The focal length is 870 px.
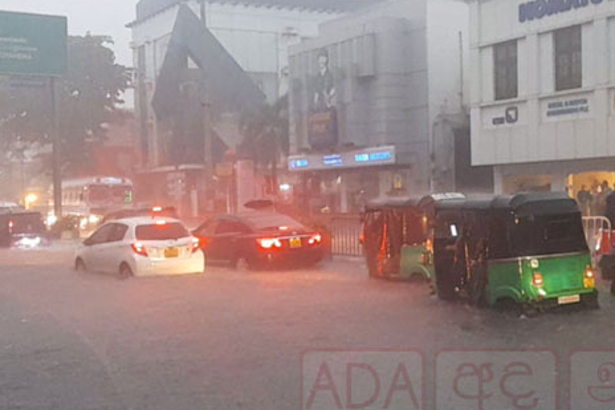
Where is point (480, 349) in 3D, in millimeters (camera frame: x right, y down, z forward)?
(1967, 1643, 9891)

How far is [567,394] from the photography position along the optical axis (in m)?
7.69

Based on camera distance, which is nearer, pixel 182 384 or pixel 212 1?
pixel 182 384

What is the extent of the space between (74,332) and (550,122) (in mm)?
24847

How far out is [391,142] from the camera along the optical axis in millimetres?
41089

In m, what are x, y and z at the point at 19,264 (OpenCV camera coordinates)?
(-8.40, 1.74, 25.44)

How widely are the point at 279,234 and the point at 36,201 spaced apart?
46623 millimetres

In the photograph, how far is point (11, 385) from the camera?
29.0 ft

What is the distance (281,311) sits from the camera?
44.2 ft

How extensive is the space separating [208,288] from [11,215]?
22.6 meters

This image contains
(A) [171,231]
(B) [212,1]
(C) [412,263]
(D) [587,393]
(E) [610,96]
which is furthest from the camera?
(B) [212,1]

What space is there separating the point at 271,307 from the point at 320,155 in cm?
3115

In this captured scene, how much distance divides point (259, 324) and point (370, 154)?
97.0 feet

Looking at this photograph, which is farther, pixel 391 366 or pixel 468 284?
pixel 468 284

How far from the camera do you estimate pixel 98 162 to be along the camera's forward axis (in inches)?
2621

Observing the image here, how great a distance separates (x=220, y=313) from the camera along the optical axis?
44.1 ft

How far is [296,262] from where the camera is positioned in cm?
1999

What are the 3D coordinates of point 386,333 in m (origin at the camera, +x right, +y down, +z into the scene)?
(1.01, 1.64, 11.11)

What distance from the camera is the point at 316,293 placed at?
51.0 feet

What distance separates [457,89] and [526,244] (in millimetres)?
30119

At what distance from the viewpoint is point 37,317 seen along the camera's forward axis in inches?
550

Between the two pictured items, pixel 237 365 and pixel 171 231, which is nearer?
pixel 237 365

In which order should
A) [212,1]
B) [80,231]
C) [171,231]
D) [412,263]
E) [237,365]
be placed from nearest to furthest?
[237,365] → [412,263] → [171,231] → [80,231] → [212,1]
